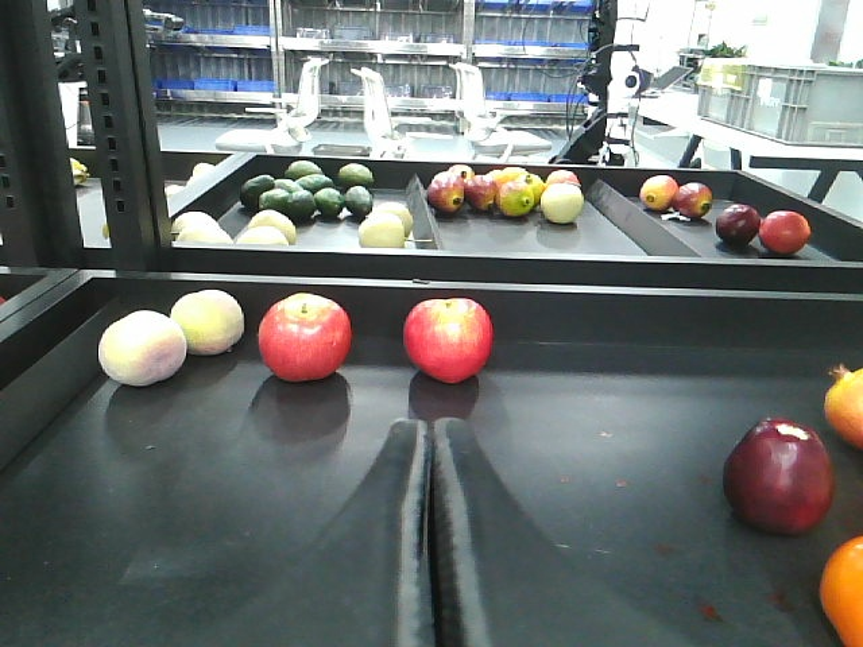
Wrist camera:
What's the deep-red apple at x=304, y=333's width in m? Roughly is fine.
I'd put it at 0.10 m.
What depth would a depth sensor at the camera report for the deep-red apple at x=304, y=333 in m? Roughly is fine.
Around 0.68 m.
